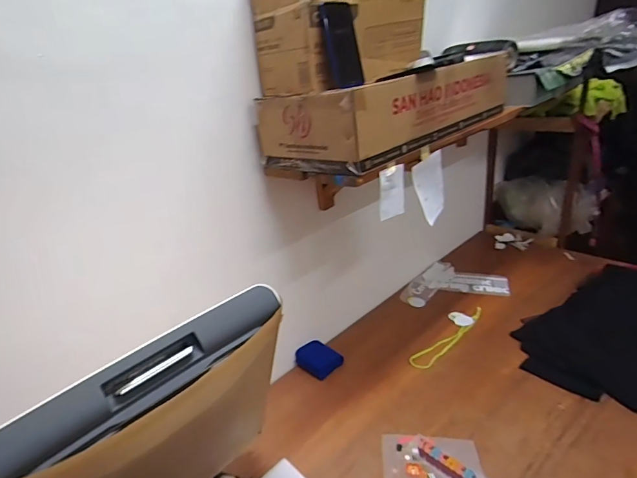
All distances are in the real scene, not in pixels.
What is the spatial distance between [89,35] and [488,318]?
1.343 meters

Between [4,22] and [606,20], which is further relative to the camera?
[606,20]

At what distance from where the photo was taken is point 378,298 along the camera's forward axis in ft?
4.743

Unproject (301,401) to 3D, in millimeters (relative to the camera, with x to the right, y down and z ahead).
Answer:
(-51, 451, 1083)

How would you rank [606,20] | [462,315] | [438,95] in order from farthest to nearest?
[462,315] → [606,20] → [438,95]

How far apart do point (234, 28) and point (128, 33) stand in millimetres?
213

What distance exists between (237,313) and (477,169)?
4.964 feet

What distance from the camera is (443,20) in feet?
4.892

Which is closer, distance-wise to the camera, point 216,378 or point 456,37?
point 216,378

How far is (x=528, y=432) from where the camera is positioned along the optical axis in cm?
99.0

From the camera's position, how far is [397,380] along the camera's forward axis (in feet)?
3.737

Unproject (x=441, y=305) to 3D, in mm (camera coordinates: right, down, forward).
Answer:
(429, 234, 1429)

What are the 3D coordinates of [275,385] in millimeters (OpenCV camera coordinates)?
(-127, 421, 1115)

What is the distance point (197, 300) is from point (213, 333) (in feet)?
1.281

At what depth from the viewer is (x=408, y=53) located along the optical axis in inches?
36.16

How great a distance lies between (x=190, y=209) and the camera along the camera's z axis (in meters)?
0.839

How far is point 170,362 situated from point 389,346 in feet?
2.890

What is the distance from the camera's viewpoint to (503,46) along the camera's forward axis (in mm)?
1175

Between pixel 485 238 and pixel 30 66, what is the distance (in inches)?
69.53

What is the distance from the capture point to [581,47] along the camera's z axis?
113.5cm

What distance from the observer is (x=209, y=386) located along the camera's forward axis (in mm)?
546

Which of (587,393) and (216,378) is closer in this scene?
(216,378)

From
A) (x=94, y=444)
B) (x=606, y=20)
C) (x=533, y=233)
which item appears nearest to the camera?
(x=94, y=444)
